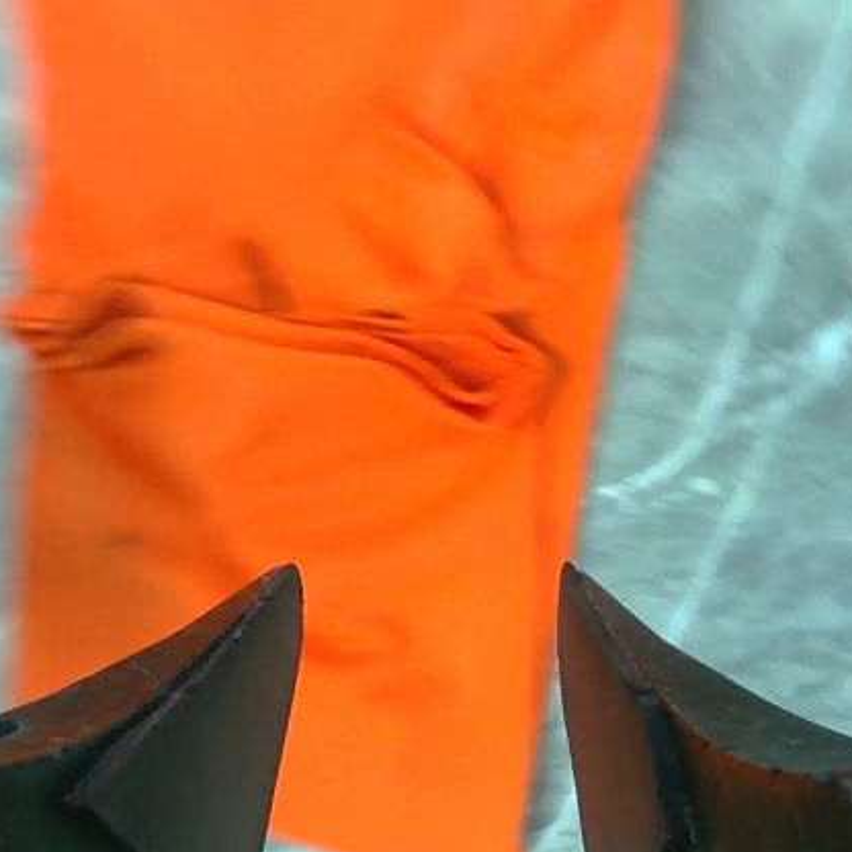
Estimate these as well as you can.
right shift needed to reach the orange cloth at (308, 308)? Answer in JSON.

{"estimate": false}

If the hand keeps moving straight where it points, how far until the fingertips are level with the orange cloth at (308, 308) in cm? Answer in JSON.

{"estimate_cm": 11.4}

